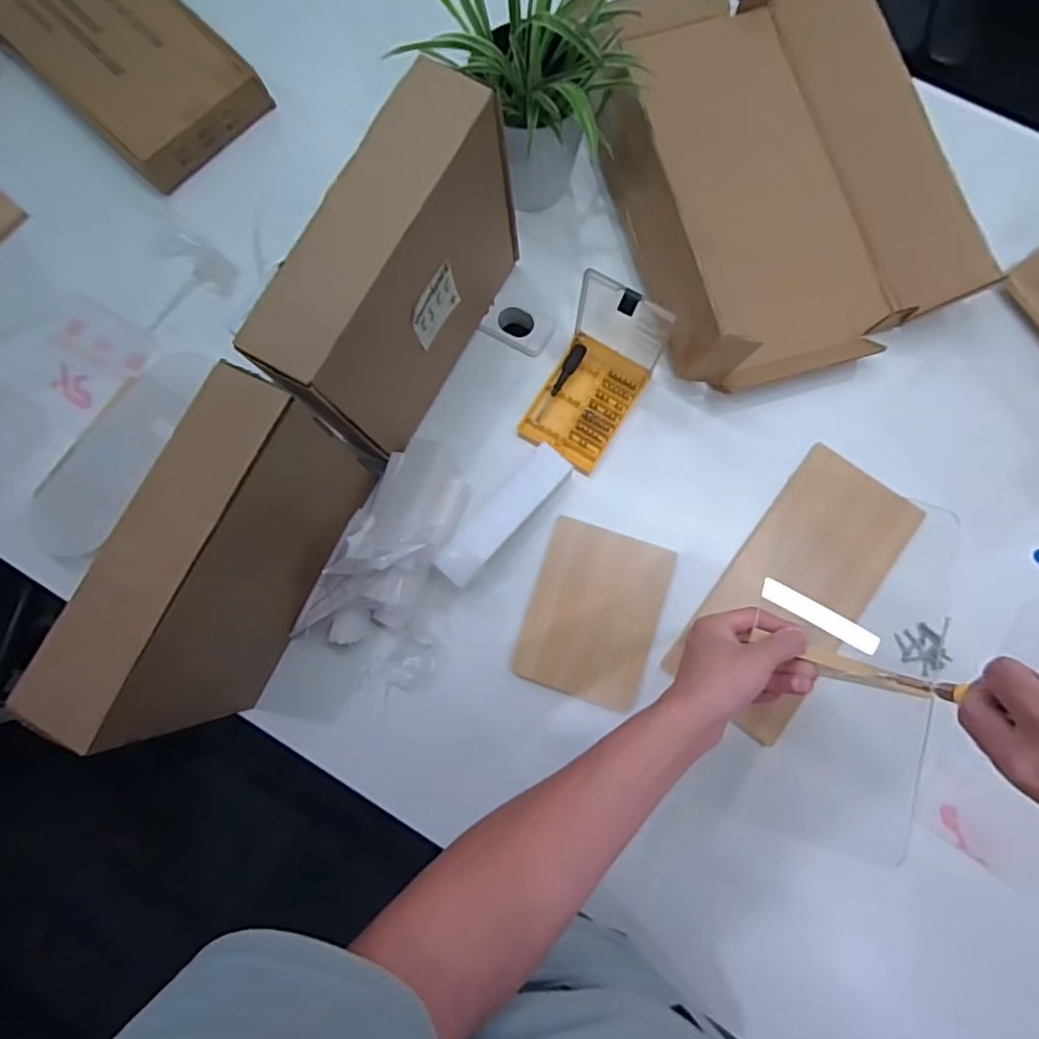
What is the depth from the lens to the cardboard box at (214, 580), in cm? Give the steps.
Edges: (300, 402), (83, 754)
Actual size across the view ≈ 43.4 cm
Size in pixels = √((300 − 83)² + (754 − 402)²) = 414 px
Focal length ≈ 580 px
Depth = focal length × actual size / size in pixels = 580 × 43.4 / 414 = 60.8 cm
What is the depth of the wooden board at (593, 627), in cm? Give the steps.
Edges: (623, 534), (571, 697)
Actual size across the view ≈ 21.1 cm
Size in pixels = √((623 − 571)² + (697 − 534)²) = 171 px
Depth = focal length × actual size / size in pixels = 580 × 21.1 / 171 = 71.6 cm
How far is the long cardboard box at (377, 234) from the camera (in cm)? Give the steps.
Edges: (493, 94), (298, 400)
Actual size across the view ≈ 39.4 cm
Size in pixels = √((493 − 298)² + (400 − 94)²) = 363 px
Depth = focal length × actual size / size in pixels = 580 × 39.4 / 363 = 63.0 cm
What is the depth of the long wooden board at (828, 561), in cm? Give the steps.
Edges: (893, 492), (735, 725)
Actual size across the view ≈ 34.3 cm
Size in pixels = √((893 − 735)² + (725 − 492)²) = 282 px
Depth = focal length × actual size / size in pixels = 580 × 34.3 / 282 = 70.5 cm
